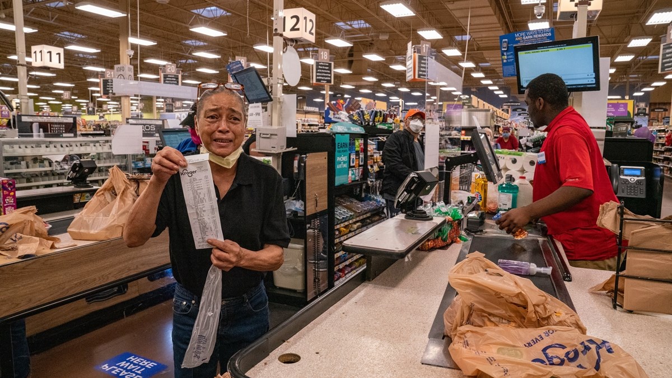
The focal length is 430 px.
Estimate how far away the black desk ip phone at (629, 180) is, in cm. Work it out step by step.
Opposite edges: (631, 166), (631, 197)
Actual size across the line of sight ≈ 21.4 cm
Size in pixels = 197 - 166 = 31 px
Distance = focal length × actual size / size in pixels = 430 × 21.4 / 31 = 296.8 cm
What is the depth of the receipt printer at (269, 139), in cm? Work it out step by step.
Opposite edges: (256, 140), (286, 140)
Actual size across the line of sight ≈ 26.1 cm
Size in pixels = 286 - 256 = 30 px
Distance = focal length × actual size / size in pixels = 430 × 26.1 / 30 = 374.1 cm
